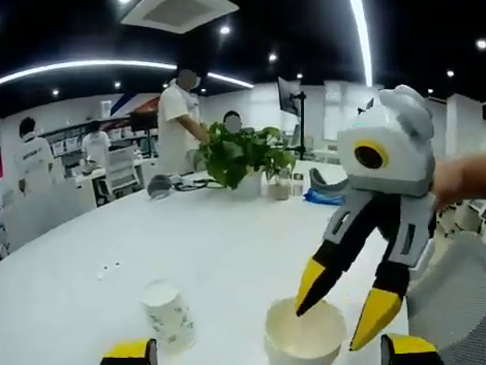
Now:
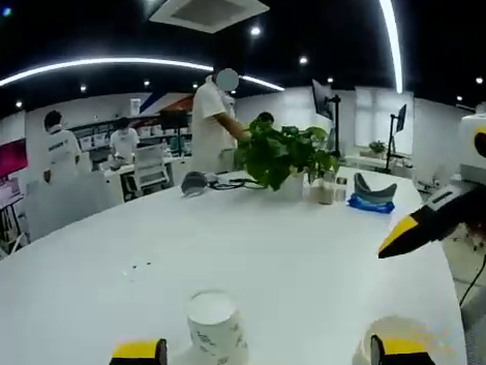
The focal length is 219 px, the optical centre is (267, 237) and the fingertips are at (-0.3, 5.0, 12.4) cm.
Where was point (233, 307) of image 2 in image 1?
[176, 291]
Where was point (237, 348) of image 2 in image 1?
[182, 328]
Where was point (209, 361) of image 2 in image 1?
[161, 340]
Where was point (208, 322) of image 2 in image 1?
[155, 304]
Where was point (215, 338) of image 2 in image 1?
[163, 319]
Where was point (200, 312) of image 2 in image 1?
[150, 298]
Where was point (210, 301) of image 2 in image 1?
[160, 287]
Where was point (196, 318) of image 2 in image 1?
[147, 302]
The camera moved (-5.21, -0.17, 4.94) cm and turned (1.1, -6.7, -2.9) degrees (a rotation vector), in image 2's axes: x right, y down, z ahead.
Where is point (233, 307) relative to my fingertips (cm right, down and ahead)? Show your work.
In image 1: (176, 291)
Lens distortion: too large to triangulate
Depth by eye: about 20.6 cm
Right of the camera: about -3.4 cm
Down from the camera: about 6.9 cm
From the fingertips = (right, down, depth) - fingertips = (-3.4, 6.9, 20.6) - (-0.3, 5.0, 12.4) = (-3.1, 1.9, 8.2) cm
Between the fingers? no
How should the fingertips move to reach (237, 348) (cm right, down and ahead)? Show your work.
In image 1: (182, 328)
Lens distortion: too large to triangulate
Depth by eye: about 20.8 cm
Right of the camera: about -3.2 cm
Down from the camera: about 11.8 cm
From the fingertips = (right, down, depth) - fingertips = (-3.2, 11.8, 20.8) - (-0.3, 5.0, 12.4) = (-2.9, 6.8, 8.4) cm
Between the fingers? no
